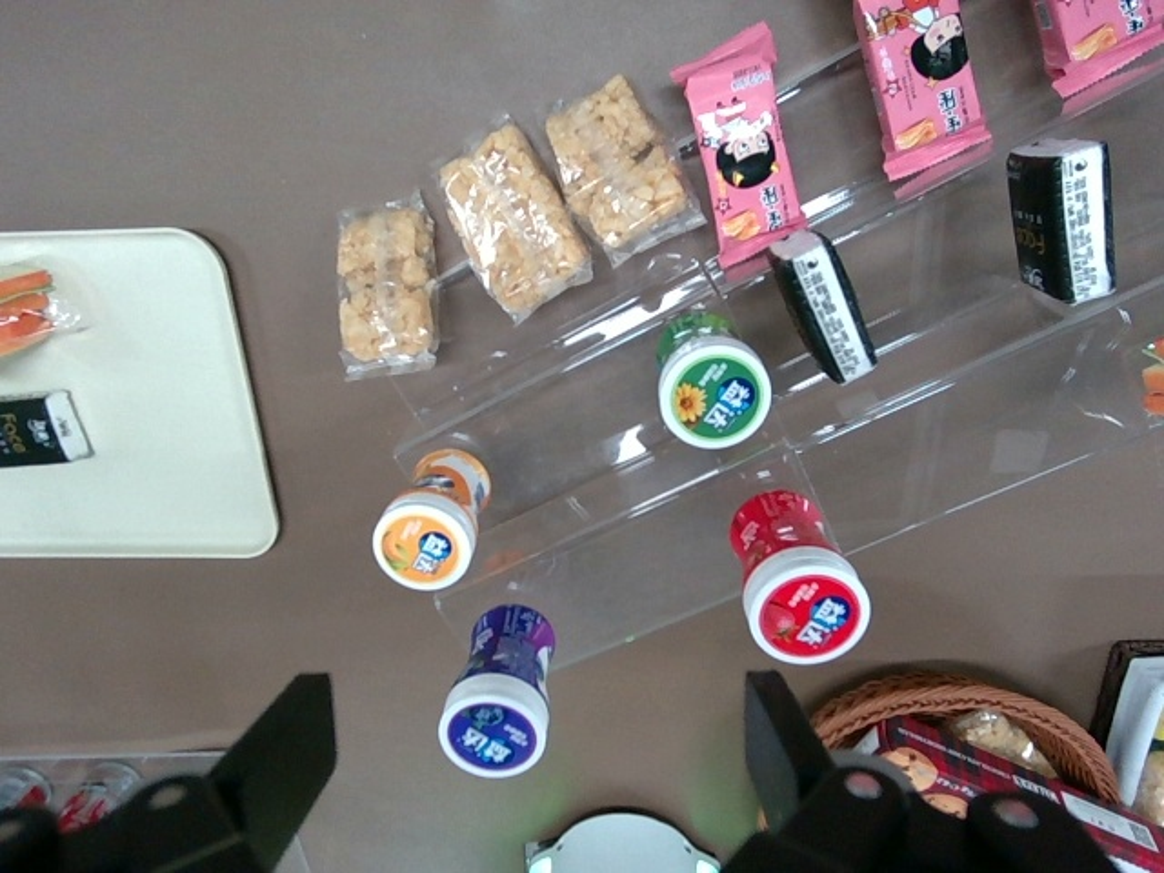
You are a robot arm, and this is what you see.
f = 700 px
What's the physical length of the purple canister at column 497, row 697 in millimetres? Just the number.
93
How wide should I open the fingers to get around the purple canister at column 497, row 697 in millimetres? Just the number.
50
